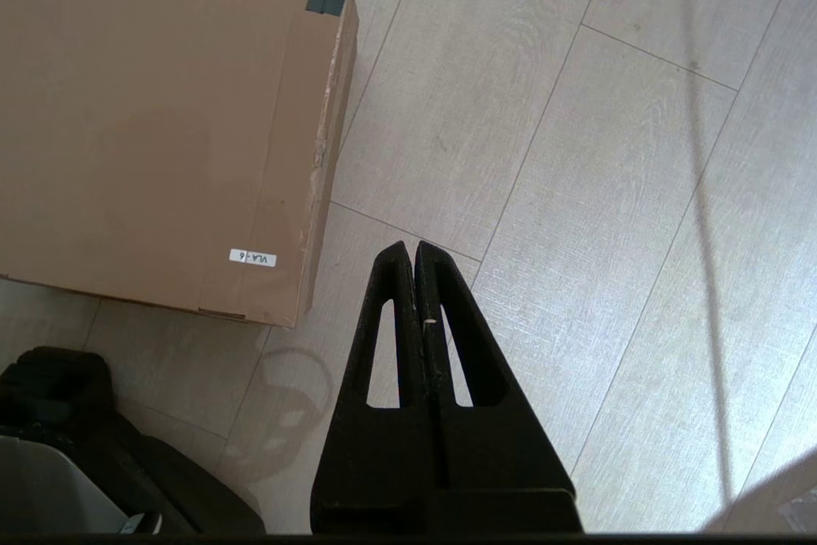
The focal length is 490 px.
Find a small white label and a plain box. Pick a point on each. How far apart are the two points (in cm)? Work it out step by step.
Small white label: at (243, 256), depth: about 45.1 cm
Plain box: at (139, 141), depth: about 44.9 cm
Offset across the image: about 14.3 cm
Depth offset = 45.1 - 44.9 = 0.2 cm
Straight-line distance = sqrt(offset across the image^2 + depth offset^2) = sqrt(14.3^2 + 0.2^2) = 14.3 cm
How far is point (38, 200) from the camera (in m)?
0.441
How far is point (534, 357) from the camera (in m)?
0.653
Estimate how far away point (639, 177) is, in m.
0.638
